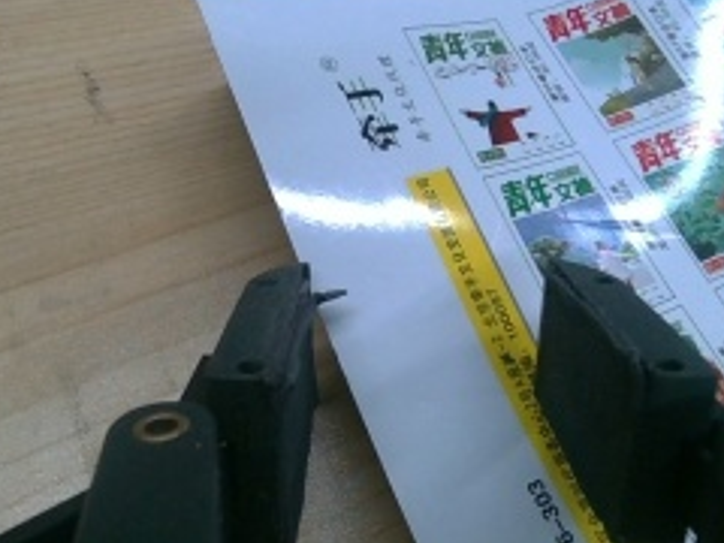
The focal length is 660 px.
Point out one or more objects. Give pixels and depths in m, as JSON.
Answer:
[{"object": "cover", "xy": [698, 146], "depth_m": 0.152}]

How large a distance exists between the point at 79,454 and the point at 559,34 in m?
0.144

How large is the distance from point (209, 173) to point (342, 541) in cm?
7.8

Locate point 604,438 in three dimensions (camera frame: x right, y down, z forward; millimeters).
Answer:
(29, 20, 79)

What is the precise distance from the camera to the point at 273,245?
0.128 meters

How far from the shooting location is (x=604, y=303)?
8.5 centimetres

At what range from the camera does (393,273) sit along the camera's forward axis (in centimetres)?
11.2

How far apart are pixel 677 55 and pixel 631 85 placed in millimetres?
17

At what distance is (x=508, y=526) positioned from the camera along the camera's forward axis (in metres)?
0.094

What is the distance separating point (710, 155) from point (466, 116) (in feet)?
0.191

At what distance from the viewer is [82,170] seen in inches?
5.30

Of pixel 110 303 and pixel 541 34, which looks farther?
pixel 541 34

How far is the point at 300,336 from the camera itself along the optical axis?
0.083 m

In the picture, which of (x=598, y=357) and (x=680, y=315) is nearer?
(x=598, y=357)

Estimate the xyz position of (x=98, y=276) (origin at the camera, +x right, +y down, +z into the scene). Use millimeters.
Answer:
(-50, 1, 124)

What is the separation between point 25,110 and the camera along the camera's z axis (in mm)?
139

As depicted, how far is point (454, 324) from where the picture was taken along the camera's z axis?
4.35 inches

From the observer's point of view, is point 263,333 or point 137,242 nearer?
point 263,333
